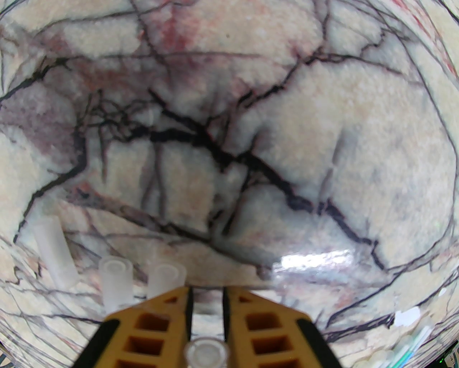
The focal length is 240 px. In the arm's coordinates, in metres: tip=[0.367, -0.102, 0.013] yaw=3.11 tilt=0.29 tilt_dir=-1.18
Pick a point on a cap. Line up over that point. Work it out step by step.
Cap: pixel (53, 248)
Spot straight below the gripper: (197, 280)
Error right in the picture ≈ -0.067 m
Error up in the picture ≈ 0.012 m
Picture right, in the arm's axes = (cos(yaw), sin(yaw)) = (cos(3.11), sin(3.11)) = (-1.000, 0.032)
Picture up, in the arm's axes = (-sin(yaw), cos(yaw)) = (-0.032, -1.000)
Move = error right × picture right + error up × picture up = -0.067 × (-1.000, 0.032) + 0.012 × (-0.032, -1.000) = (0.067, -0.014) m
New position = tip + move = (0.367, -0.102) + (0.067, -0.014) = (0.434, -0.116) m
Length of the move = √(0.067² + (-0.014)²) = 0.068 m
Lined up before moving (within 0.02 m)? 0.068 ≥ 0.02, so no
